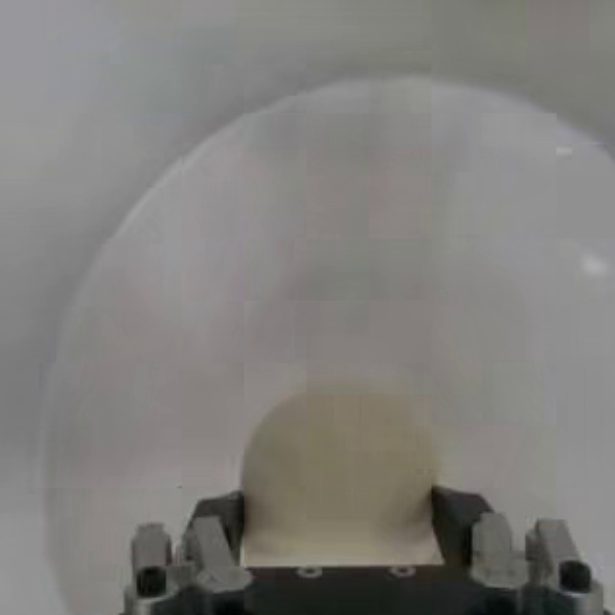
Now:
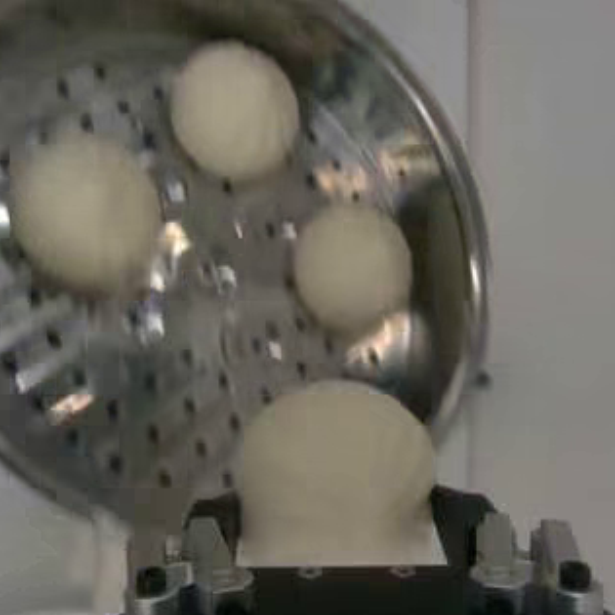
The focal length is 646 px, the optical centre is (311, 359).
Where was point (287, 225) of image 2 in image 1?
out of view
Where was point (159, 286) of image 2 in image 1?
out of view
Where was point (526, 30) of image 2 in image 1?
out of view
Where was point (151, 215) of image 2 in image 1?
out of view
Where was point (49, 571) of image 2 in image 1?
[410, 65]
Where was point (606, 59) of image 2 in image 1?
out of view
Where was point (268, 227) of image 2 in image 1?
out of view
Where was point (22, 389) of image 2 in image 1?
out of view
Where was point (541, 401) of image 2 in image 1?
out of view
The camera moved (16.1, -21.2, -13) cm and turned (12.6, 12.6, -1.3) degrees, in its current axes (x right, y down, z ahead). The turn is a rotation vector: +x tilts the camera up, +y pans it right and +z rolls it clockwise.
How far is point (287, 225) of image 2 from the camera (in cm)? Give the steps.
Same point in image 1: out of view, so can't triangulate
Depth by eye: about 39.6 cm
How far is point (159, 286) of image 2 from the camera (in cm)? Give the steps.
Same point in image 1: out of view, so can't triangulate
Depth by eye: about 35.7 cm
